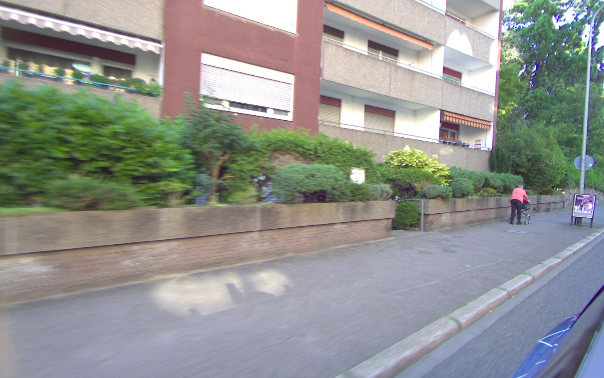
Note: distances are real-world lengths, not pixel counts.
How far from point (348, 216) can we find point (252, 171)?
91.4 inches

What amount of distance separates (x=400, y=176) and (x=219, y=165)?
5734mm

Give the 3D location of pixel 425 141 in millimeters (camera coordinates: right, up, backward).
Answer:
(5503, 1807, -13455)

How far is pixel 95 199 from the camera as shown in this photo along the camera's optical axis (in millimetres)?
3779

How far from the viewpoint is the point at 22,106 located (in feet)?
11.8

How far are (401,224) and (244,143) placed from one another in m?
6.09

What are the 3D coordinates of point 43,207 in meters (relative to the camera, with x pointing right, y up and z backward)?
(-2.82, -0.24, -3.46)

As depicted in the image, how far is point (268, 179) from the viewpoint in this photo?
5.96 meters

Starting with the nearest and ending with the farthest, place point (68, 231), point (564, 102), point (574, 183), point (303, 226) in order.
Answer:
1. point (68, 231)
2. point (303, 226)
3. point (574, 183)
4. point (564, 102)

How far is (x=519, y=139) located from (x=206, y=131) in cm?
1635

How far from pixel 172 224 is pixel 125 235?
0.57 meters

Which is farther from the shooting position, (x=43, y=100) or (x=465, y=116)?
(x=465, y=116)

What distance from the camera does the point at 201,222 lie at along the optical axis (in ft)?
14.9

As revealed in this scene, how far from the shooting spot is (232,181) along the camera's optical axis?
18.5ft

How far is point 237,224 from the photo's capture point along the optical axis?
4897 millimetres

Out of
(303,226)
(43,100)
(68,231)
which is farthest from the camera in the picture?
(303,226)

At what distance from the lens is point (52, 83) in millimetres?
4162

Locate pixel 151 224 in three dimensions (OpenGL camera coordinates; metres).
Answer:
(-1.91, -0.49, -4.08)

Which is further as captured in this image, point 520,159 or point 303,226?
point 520,159

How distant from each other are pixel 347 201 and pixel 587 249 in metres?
6.42

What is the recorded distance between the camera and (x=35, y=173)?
140 inches

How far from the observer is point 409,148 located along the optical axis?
10596 mm

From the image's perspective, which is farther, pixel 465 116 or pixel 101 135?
pixel 465 116
